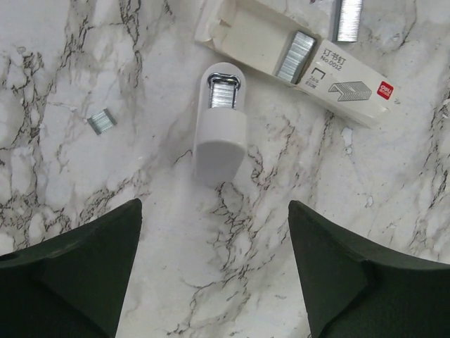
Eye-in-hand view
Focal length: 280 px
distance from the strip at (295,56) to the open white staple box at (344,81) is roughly 31mm
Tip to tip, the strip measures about 28mm.
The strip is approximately 13mm in width.
